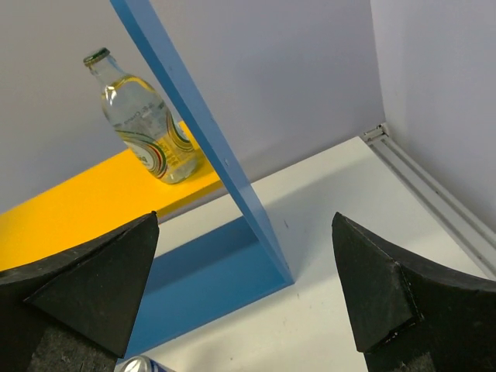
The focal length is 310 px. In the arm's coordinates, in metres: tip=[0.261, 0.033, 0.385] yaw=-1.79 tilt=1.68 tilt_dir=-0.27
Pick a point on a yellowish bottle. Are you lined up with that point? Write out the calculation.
Yellowish bottle: at (147, 124)
Going straight down, the gripper lands: below the picture
Error right in the picture ≈ -0.129 m
Error up in the picture ≈ 0.192 m
Picture right, in the arm's axes = (cos(yaw), sin(yaw)) = (cos(-1.79), sin(-1.79)) = (-0.217, -0.976)
Picture up, in the arm's axes = (-sin(yaw), cos(yaw)) = (0.976, -0.217)
Move = error right × picture right + error up × picture up = -0.129 × (-0.217, -0.976) + 0.192 × (0.976, -0.217) = (0.215, 0.084) m
New position = tip + move = (0.261, 0.033) + (0.215, 0.084) = (0.476, 0.117) m
Length of the move = √(0.215² + 0.084²) = 0.231 m
Lined up (within 0.02 m)? 0.231 ≥ 0.02, so no
